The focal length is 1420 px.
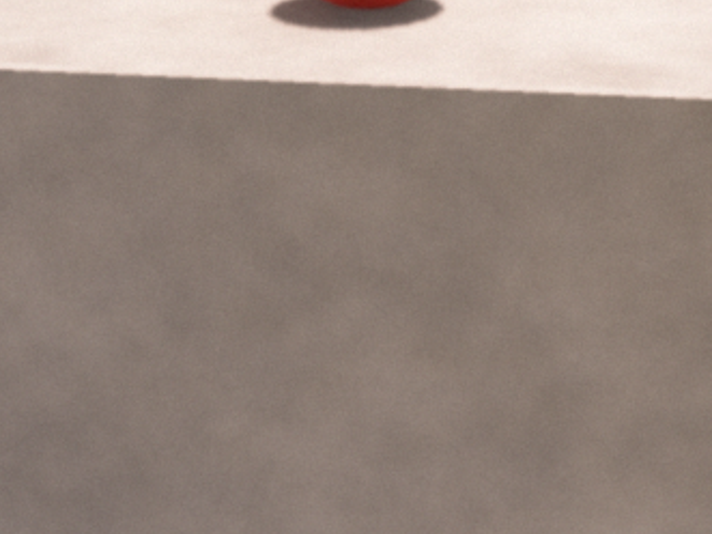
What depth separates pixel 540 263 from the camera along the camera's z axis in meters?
0.458

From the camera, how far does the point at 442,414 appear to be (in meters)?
0.488

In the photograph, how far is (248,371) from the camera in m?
0.498

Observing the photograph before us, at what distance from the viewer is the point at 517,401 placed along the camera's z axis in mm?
479

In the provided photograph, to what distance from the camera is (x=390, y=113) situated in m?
0.449

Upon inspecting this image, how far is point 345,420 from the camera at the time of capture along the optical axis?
49.7 centimetres

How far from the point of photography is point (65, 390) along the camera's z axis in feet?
1.702

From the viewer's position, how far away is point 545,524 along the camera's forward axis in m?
0.496
